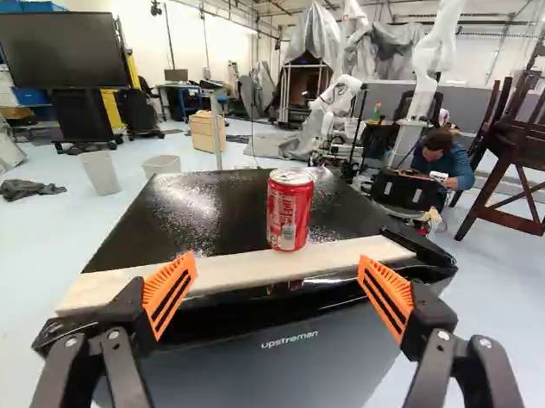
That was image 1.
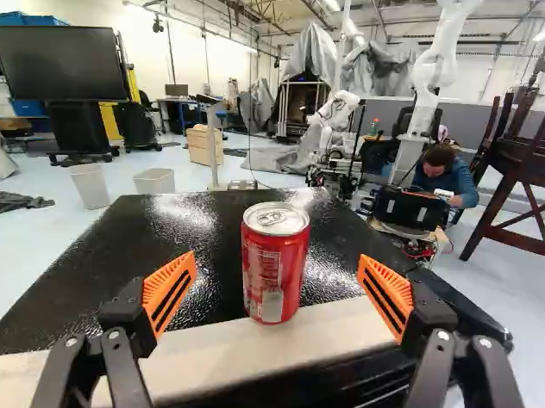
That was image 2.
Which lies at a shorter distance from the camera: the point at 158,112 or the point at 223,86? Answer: The point at 158,112
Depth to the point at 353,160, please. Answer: 6.9 feet
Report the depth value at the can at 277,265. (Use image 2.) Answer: 0.5 feet
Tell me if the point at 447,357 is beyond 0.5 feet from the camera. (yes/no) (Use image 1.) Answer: No
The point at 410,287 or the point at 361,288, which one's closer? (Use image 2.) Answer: The point at 410,287
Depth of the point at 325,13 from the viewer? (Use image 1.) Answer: 14.4 feet
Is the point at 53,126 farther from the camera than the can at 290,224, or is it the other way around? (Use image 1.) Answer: The point at 53,126
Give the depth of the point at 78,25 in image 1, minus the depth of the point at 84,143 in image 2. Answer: -2.6 feet
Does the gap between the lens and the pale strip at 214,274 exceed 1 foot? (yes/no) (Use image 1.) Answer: No
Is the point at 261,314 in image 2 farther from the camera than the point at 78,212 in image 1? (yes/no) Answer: No
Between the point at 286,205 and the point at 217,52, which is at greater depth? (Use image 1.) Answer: The point at 217,52
